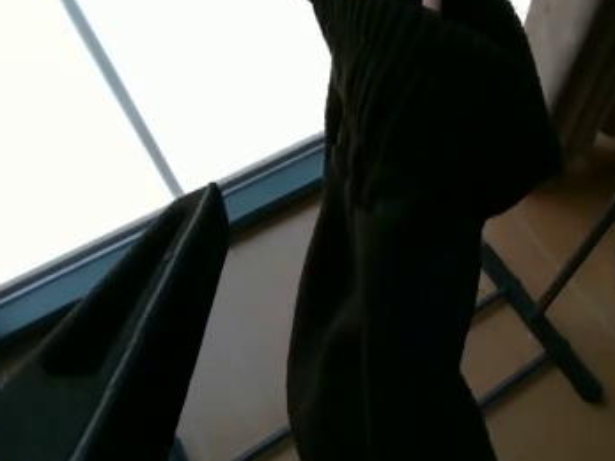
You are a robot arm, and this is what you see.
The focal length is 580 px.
In this picture, how far from the camera is the spot at [9, 236] in feet?
Answer: The distance between the lens and the spot at [9, 236] is 4.2 feet.
Where along the depth axis is the spot at [284, 252], counting from the camera in feet?
Answer: From the lens, the spot at [284, 252] is about 4.4 feet away.
I need to know if the spot at [202, 398] is closer than 3 feet to the camera.
Answer: no
camera to the spot at [266, 187] distance pls
Report lengths in feet.
Answer: The spot at [266, 187] lies at roughly 4.6 feet from the camera.
How far back from the lens is the spot at [103, 249] in feet?
Answer: By my estimate, the spot at [103, 249] is 4.5 feet from the camera.
Under 3.3 feet from the camera, the spot at [82, 192]?
Answer: no
